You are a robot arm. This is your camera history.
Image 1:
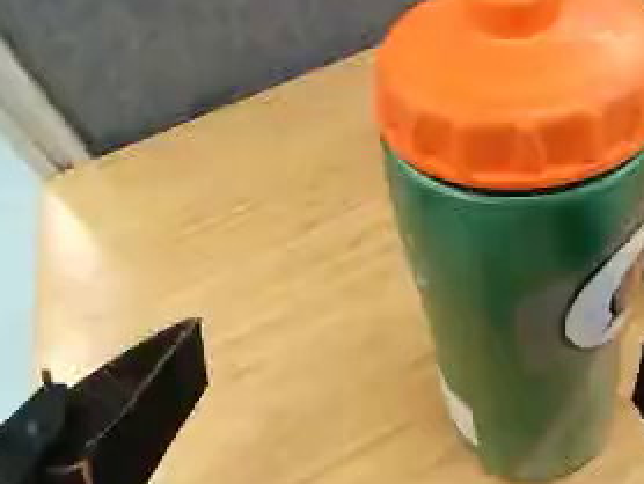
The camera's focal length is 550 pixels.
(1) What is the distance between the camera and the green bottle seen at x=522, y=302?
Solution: 13.4 centimeters
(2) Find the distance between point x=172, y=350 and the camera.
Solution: 16.9 centimeters
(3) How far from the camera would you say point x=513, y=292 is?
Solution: 13.2 centimeters
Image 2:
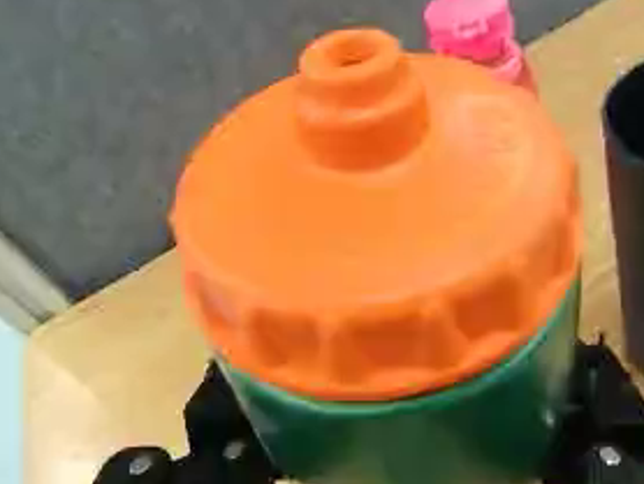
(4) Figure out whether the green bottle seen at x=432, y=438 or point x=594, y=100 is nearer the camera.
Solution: The green bottle seen at x=432, y=438
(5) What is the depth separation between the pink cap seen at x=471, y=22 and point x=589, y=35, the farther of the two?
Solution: 25.6 centimeters
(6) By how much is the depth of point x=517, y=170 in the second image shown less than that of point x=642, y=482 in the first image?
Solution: 15.0 centimeters
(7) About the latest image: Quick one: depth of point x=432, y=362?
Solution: 7.6 centimeters
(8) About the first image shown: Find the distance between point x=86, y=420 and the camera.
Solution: 14.2 centimeters
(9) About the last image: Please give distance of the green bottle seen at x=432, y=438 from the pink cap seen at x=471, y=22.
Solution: 25.7 centimeters
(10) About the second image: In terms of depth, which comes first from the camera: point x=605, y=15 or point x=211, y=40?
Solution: Point x=211, y=40
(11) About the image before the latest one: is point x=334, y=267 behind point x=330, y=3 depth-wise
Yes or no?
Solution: No
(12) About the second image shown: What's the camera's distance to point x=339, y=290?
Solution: 7.5 centimeters
